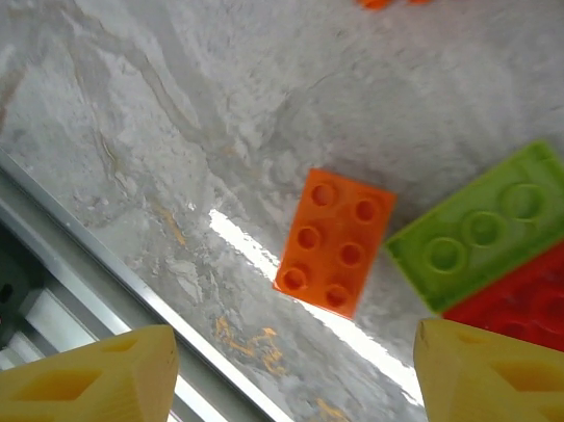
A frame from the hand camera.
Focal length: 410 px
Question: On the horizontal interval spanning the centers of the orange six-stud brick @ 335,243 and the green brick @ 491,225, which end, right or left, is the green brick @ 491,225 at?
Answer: right

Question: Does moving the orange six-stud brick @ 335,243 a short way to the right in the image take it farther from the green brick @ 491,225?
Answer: no

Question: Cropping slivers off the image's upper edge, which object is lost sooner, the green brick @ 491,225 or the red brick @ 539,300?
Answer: the green brick

